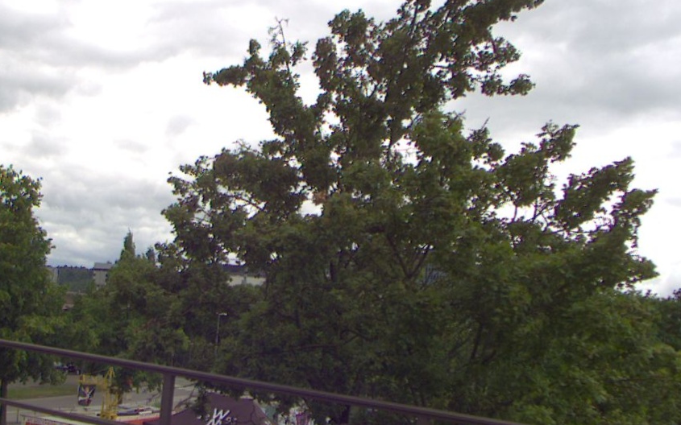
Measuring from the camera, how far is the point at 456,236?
5825 millimetres

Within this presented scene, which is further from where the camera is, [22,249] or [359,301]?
[22,249]

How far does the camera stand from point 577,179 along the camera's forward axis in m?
6.97

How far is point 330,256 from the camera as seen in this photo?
21.7ft

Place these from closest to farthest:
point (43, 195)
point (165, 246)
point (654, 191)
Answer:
point (654, 191)
point (165, 246)
point (43, 195)

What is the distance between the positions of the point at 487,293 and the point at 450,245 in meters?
0.54

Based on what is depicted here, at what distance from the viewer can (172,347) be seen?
784 centimetres

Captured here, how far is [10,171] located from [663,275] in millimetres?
35251

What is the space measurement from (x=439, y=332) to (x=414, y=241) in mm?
741

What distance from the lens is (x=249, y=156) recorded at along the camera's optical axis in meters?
8.43

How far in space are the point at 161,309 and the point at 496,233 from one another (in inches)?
141

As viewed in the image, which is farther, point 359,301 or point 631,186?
point 631,186

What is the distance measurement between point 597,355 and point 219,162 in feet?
12.7

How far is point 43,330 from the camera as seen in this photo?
3263 cm

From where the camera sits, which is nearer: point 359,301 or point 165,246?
point 359,301

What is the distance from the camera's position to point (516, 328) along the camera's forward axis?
5.87 metres

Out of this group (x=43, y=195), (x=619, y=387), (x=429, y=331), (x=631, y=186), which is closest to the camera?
(x=429, y=331)

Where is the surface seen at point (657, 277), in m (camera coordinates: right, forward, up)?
(2.16, 6.00, -0.46)

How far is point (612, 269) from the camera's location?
19.1ft

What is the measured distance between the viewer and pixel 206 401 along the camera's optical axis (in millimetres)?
11415

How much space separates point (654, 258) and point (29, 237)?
32839mm

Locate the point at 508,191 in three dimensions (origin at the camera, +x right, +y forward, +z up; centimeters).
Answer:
(146, 761, 15)

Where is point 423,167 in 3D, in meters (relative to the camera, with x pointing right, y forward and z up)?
(0.59, 6.27, 0.31)
